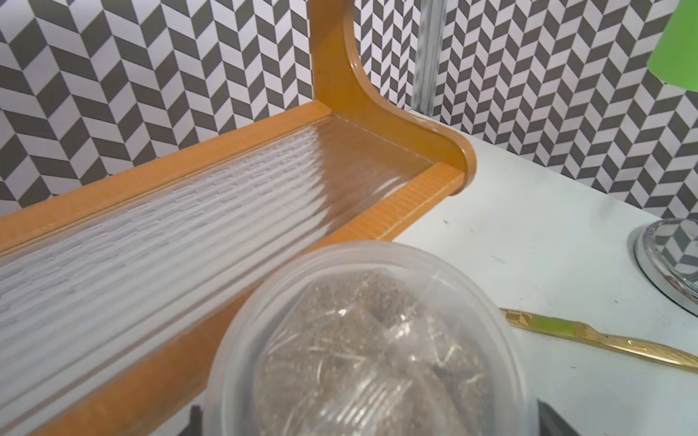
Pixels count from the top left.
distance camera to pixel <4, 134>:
32.0 cm
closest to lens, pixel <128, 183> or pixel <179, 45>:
Pixel <128, 183>
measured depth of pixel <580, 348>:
32.4 cm
